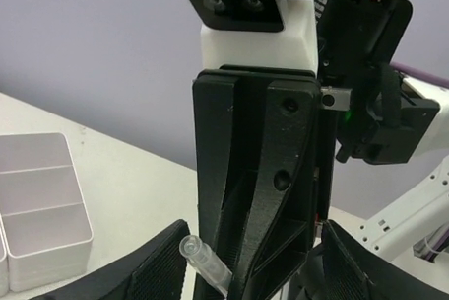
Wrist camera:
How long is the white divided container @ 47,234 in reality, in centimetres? 19.4 centimetres
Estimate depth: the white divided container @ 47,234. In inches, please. 19.7 inches
